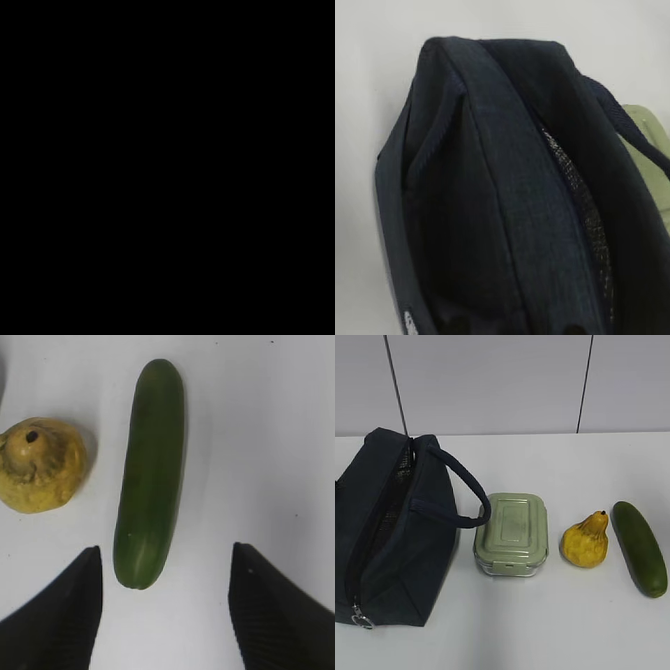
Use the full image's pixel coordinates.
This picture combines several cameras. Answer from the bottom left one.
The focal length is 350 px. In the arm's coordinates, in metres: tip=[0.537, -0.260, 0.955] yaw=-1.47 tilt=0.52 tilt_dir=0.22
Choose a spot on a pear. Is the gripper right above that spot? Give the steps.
Pear: pixel (33, 464)
Spot straight below the gripper: (174, 544)
Error right in the picture ≈ -0.088 m
Error up in the picture ≈ 0.054 m
Picture right, in the arm's axes = (cos(yaw), sin(yaw)) = (cos(-1.47), sin(-1.47)) = (0.101, -0.995)
Picture up, in the arm's axes = (-sin(yaw), cos(yaw)) = (0.995, 0.101)
Move = error right × picture right + error up × picture up = -0.088 × (0.101, -0.995) + 0.054 × (0.995, 0.101) = (0.045, 0.093) m
New position = tip + move = (0.537, -0.260) + (0.045, 0.093) = (0.582, -0.167) m
Length of the move = √(0.045² + 0.093²) = 0.103 m
Lined up (within 0.02 m)? 0.103 ≥ 0.02, so no
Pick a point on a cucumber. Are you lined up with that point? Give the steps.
Cucumber: pixel (150, 472)
Spot straight below the gripper: (174, 544)
Error right in the picture ≈ -0.016 m
Error up in the picture ≈ 0.054 m
Picture right, in the arm's axes = (cos(yaw), sin(yaw)) = (cos(-1.47), sin(-1.47)) = (0.101, -0.995)
Picture up, in the arm's axes = (-sin(yaw), cos(yaw)) = (0.995, 0.101)
Move = error right × picture right + error up × picture up = -0.016 × (0.101, -0.995) + 0.054 × (0.995, 0.101) = (0.052, 0.021) m
New position = tip + move = (0.537, -0.260) + (0.052, 0.021) = (0.589, -0.239) m
Length of the move = √(0.052² + 0.021²) = 0.056 m
Lined up (within 0.02 m)? 0.056 ≥ 0.02, so no
